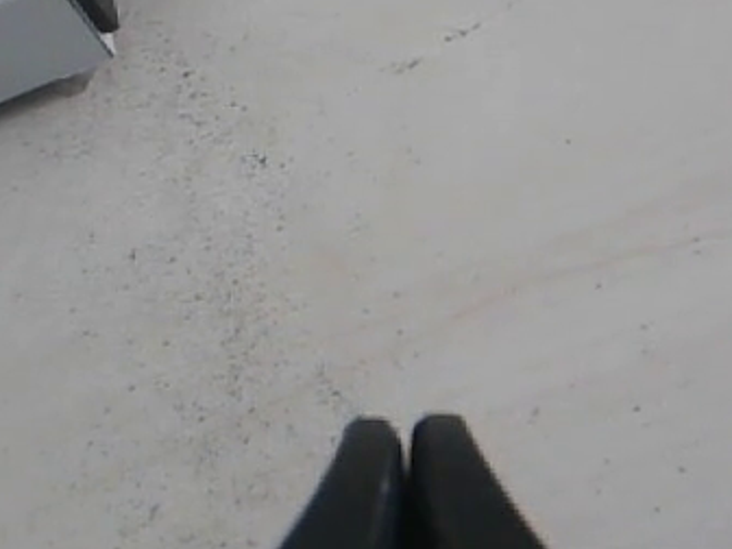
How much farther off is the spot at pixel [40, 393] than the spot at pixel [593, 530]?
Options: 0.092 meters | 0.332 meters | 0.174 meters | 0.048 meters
0.048 meters
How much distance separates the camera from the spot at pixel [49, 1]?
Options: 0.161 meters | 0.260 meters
0.260 meters
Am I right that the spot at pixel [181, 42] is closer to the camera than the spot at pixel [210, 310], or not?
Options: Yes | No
No
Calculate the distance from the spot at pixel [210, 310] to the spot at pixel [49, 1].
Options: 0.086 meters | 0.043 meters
0.086 meters
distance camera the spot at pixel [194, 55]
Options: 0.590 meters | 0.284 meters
0.284 meters
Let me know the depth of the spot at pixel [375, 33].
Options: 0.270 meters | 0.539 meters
0.270 meters
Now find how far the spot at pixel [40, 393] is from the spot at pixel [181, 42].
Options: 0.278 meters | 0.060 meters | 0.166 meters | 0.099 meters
0.099 meters
